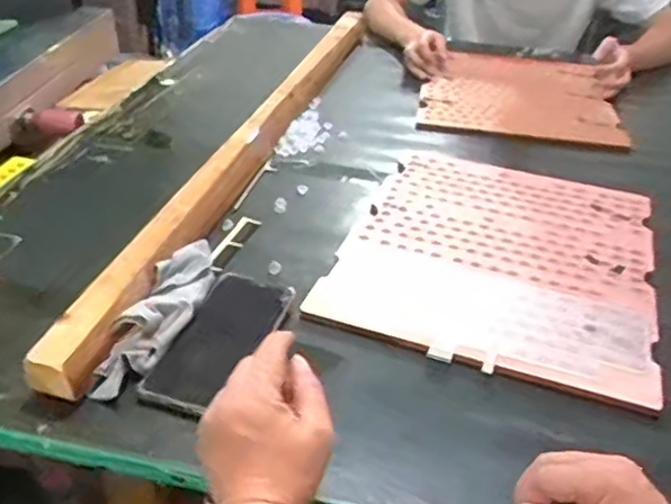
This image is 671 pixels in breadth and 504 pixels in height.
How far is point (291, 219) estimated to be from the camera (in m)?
0.752

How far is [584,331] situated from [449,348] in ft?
0.403

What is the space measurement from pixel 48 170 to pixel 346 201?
354 millimetres

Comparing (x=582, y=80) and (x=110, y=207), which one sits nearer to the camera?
(x=110, y=207)

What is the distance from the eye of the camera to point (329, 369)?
0.576 metres

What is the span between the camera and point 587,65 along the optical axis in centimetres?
96.4

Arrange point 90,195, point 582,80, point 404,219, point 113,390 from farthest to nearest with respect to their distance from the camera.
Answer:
1. point 582,80
2. point 90,195
3. point 404,219
4. point 113,390

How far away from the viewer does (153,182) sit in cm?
91.4

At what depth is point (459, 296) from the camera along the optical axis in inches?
24.71

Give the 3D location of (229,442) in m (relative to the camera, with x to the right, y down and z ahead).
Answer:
(-0.065, 0.117, 0.415)

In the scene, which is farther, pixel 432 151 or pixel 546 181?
pixel 432 151

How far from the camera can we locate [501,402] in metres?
0.543

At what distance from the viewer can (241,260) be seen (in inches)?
27.66

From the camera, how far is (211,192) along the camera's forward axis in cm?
72.8

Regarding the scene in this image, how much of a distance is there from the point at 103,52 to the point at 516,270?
93.9 cm

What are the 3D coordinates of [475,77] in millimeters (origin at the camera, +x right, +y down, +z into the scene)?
(211, -264, 1017)

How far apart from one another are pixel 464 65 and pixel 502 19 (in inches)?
5.29

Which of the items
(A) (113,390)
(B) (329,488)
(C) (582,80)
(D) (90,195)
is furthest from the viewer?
(C) (582,80)

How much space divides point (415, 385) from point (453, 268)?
0.500 ft

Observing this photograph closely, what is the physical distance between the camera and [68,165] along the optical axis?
817mm

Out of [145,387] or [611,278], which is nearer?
[145,387]

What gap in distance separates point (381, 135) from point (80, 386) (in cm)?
54.9

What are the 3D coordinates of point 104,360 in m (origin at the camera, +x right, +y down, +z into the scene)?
(-0.184, 0.086, 0.536)
